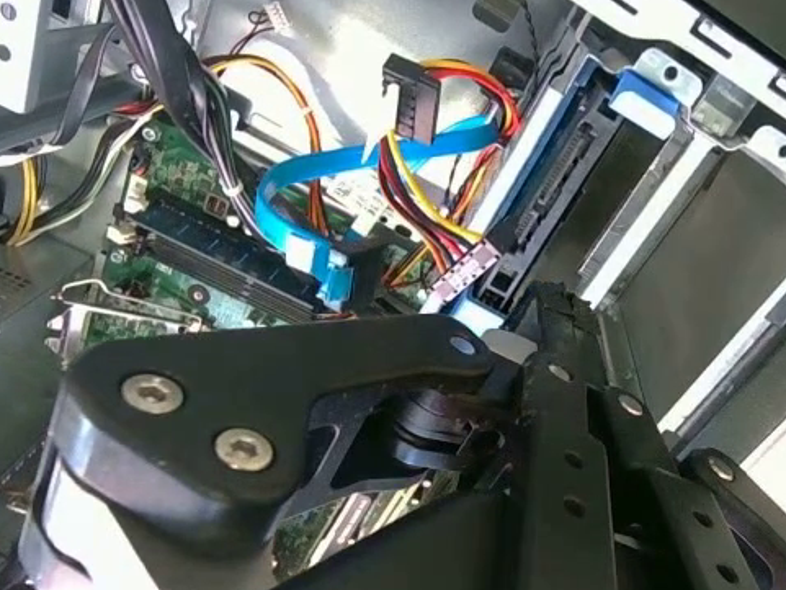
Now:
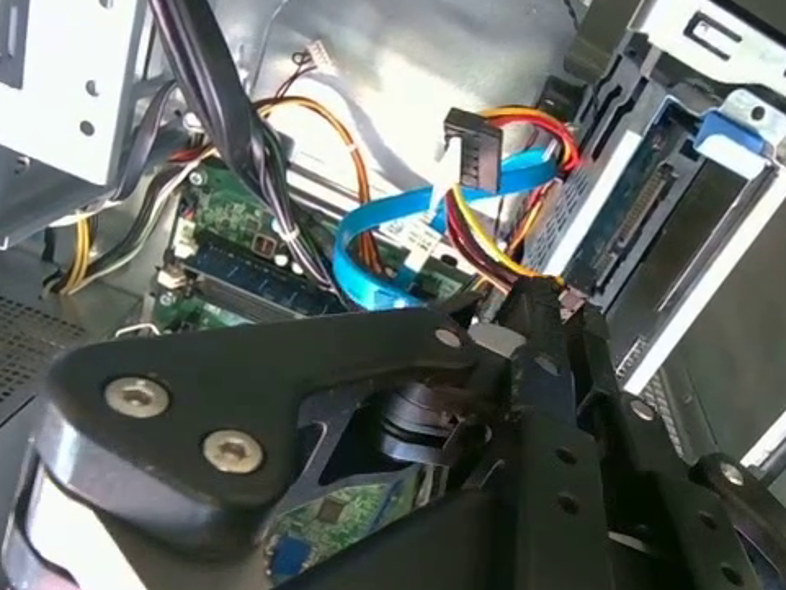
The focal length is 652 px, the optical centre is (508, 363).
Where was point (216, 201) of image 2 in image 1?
[169, 159]
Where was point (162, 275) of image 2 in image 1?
[111, 230]
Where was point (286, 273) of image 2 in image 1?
[238, 235]
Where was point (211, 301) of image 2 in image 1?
[162, 260]
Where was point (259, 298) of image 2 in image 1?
[209, 258]
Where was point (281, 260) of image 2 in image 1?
[233, 221]
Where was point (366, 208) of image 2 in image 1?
[300, 160]
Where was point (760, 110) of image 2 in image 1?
[673, 70]
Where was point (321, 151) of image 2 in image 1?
[277, 114]
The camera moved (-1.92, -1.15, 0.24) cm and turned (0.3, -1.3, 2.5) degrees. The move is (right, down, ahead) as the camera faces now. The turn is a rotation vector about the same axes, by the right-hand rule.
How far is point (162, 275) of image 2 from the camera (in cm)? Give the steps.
Match in image 1: (111, 230)
Lens distortion: small
Without the rotation = (111, 230) rotated by (-0.3, 1.3, -2.5) degrees = (126, 252)
Parallax in x = 126 - 162 = -36 px
Pixels from centre = 126 - 508 = -382 px
Depth = (focal length * move right - pixels from centre * move ahead) / parallax = (652 * (-1.92) - (-382) * 0.24) / (-36) = (-1251.84 - (-91.68)) / (-36) = -1160.16 / (-36) = 32.2 cm
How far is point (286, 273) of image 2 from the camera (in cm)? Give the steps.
Match in image 1: (238, 235)
Lens distortion: small
Without the rotation = (238, 235) rotated by (-0.3, 1.3, -2.5) degrees = (250, 251)
Parallax in x = 250 - 286 = -36 px
Pixels from centre = 250 - 508 = -258 px
Depth = (focal length * move right - pixels from centre * move ahead) / parallax = (652 * (-1.92) - (-258) * 0.24) / (-36) = (-1251.84 - (-61.92)) / (-36) = -1189.92 / (-36) = 33.1 cm
